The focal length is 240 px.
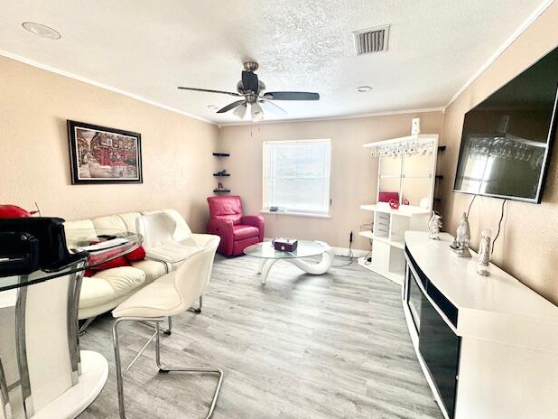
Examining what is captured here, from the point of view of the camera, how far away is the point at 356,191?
4.34 metres

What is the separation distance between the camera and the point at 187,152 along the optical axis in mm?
4423

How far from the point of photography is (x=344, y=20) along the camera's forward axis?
168cm

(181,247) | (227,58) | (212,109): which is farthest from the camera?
(212,109)

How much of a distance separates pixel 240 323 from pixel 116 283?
3.94 ft

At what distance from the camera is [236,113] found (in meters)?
2.61

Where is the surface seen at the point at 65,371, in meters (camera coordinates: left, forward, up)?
(1.32, 1.54, -1.00)

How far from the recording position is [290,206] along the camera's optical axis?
16.3 ft

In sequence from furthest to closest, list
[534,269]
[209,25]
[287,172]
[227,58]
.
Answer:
[287,172], [227,58], [209,25], [534,269]

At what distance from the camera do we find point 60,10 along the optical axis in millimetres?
1647

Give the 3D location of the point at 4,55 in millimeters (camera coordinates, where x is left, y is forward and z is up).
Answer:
(2495, 2239, 1399)

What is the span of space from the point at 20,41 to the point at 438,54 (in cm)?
356

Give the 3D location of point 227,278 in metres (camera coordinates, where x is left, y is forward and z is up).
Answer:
(0.72, 3.41, -0.96)

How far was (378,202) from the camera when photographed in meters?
3.87

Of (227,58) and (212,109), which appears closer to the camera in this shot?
(227,58)

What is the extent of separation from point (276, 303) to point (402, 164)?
2675mm

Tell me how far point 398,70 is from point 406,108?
154cm

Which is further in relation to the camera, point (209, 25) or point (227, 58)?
point (227, 58)

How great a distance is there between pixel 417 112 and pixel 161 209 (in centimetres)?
436

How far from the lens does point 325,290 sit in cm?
305

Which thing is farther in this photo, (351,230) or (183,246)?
(351,230)

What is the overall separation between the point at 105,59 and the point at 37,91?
82 centimetres

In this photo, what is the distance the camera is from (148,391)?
1616 millimetres
